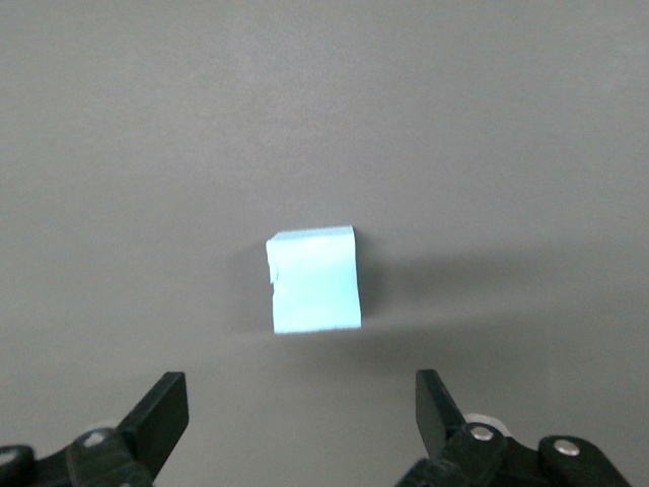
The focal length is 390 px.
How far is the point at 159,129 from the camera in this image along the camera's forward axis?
303mm

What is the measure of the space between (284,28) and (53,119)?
0.194 m

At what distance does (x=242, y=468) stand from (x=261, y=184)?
247mm

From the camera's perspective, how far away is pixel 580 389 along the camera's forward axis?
321 millimetres

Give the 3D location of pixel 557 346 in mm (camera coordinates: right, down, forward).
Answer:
(187, 80, 317)

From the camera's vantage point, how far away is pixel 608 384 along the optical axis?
1.049ft

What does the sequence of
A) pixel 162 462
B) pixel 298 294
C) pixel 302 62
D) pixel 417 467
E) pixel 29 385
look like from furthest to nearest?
pixel 29 385, pixel 302 62, pixel 298 294, pixel 162 462, pixel 417 467

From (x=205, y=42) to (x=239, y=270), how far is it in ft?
0.576

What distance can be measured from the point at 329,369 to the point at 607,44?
0.324 metres

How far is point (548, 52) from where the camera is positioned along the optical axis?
286 mm

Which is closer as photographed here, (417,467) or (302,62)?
(417,467)

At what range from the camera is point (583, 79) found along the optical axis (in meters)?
0.288

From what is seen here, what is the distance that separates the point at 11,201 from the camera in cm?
31.5

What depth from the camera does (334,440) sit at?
1.101 feet

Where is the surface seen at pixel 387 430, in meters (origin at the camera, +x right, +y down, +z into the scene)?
(0.051, 0.155, 0.332)

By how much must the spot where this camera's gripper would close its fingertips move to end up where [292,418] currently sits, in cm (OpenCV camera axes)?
(-2.0, 8.3, 17.0)

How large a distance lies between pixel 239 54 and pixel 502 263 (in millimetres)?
258

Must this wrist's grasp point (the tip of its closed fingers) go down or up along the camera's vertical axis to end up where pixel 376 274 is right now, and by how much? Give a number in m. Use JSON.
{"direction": "up", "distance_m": 0.041}

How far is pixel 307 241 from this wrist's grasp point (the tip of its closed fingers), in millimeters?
107

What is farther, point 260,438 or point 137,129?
point 260,438

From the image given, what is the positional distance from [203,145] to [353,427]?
0.861 ft

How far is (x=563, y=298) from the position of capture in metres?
0.311

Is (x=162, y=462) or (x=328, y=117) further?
(x=328, y=117)

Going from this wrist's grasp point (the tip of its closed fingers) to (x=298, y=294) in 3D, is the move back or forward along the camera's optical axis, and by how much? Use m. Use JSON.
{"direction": "forward", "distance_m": 0.085}

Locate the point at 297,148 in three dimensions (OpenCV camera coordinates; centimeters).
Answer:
(-2.3, -7.6, 30.2)

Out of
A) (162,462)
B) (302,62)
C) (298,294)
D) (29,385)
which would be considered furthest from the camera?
(29,385)

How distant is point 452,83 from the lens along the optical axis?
0.955 feet
